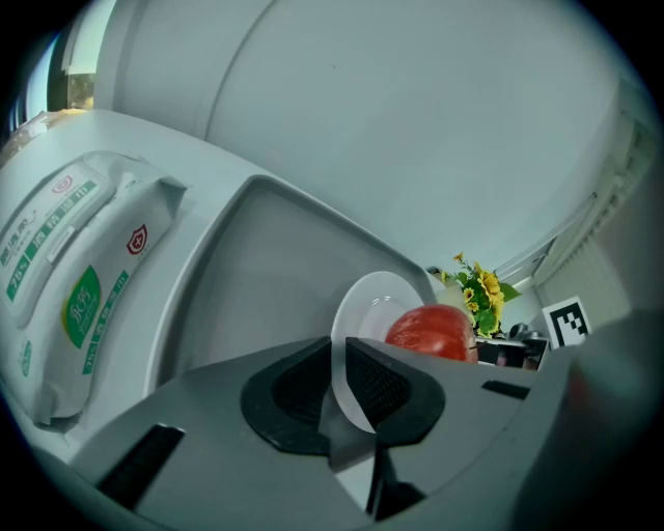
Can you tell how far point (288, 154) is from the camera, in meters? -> Roughly 0.295 m.
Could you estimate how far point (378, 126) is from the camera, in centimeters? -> Roughly 26.2 cm.
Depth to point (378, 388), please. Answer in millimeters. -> Roughly 68 mm.
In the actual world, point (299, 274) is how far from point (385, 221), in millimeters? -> Roughly 432 mm.
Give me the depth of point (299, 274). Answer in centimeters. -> Roughly 14.5 cm.
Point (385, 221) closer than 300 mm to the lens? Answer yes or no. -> No.
